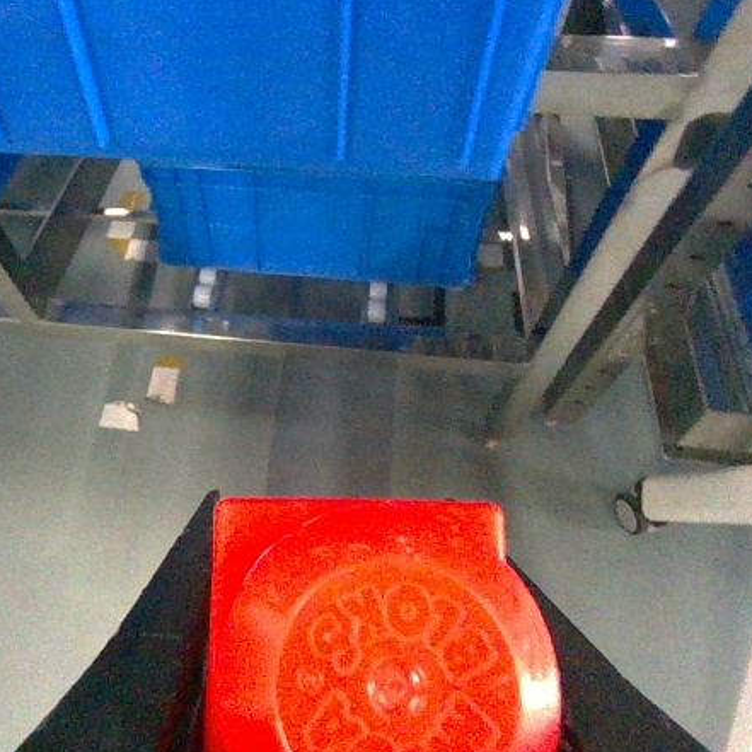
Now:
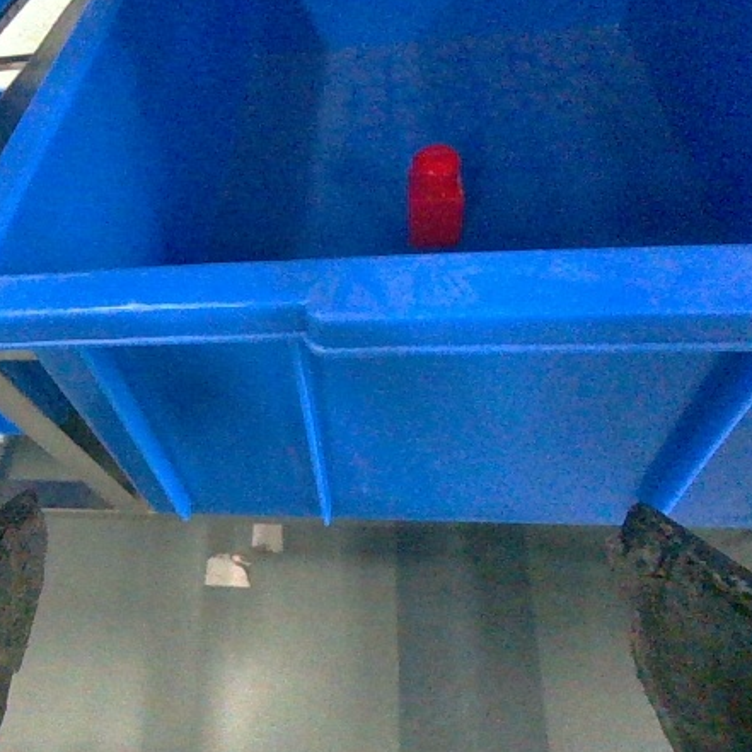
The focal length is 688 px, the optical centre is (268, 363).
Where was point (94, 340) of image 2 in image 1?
out of view
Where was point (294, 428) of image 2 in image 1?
[55, 9]
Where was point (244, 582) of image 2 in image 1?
[134, 426]
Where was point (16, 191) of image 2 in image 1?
out of view
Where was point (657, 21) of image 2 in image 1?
out of view
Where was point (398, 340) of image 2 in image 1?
out of view
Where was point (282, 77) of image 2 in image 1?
out of view
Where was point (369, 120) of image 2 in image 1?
out of view
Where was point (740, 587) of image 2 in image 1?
on the gripper
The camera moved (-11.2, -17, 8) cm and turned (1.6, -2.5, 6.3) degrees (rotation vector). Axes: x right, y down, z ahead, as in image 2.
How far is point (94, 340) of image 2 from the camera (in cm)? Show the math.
Same point in image 1: out of view, so can't triangulate
Depth by eye ≈ 20.1 cm
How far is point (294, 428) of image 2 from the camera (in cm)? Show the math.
Same point in image 1: (55, 9)
Lens distortion: small
Without the rotation = (55, 9) rotated by (-1.6, 2.5, -6.3) degrees = (55, 61)
Parallax in y = 61 - 428 = -367 px
Pixels from centre = 61 - 363 = -302 px
Depth = (focal length × move down - pixels from centre × move ahead) / parallax = (688 × (-17) - (-302) × 8) / (-367) = (-11696 - (-2416)) / (-367) = -9280 / (-367) = 25.3 cm
